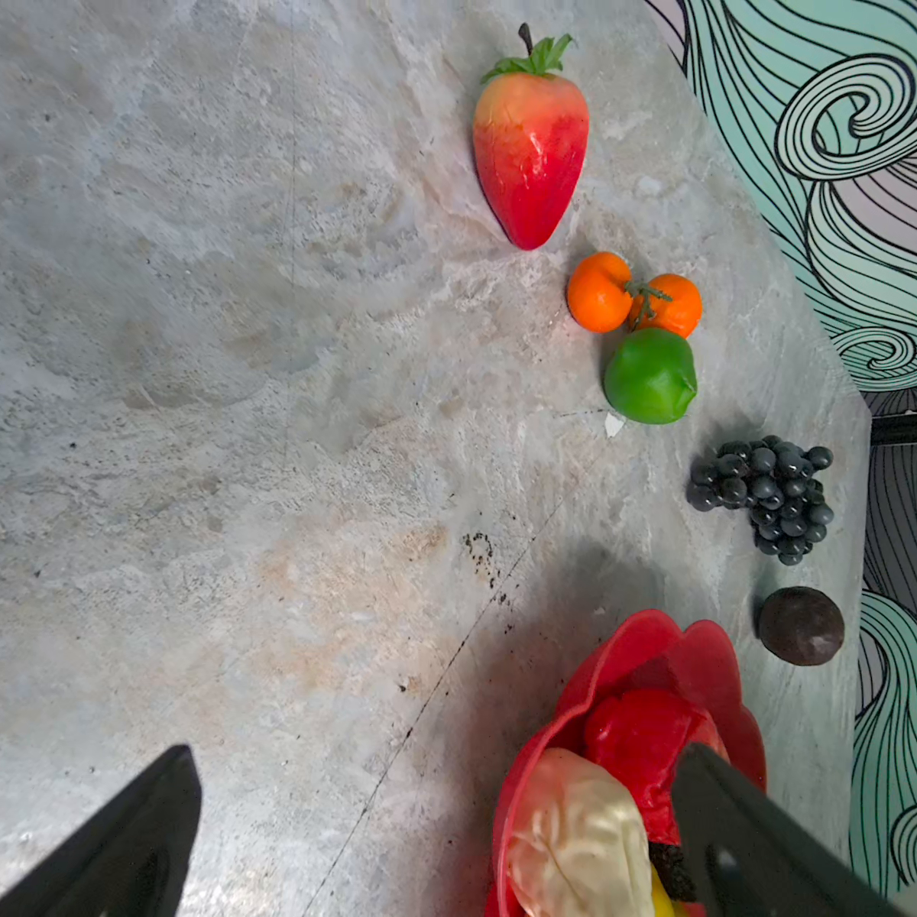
If the dark wrinkled fruit at column 801, row 622 were pushed straight away from the strawberry at column 531, row 119, which way would it move from the camera's view, right or left? right
Pushing the fruit bowl at column 653, row 654 from its right side in the image, would it travel toward the edge or the middle of the photo? the middle
In a mirror-image copy of this picture, where would the strawberry at column 531, row 119 be relative to the dark wrinkled fruit at column 801, row 622: right or left? right
Starting at the middle of the photo, does the path to the fruit bowl at column 653, row 654 head towards or away from the right border? towards
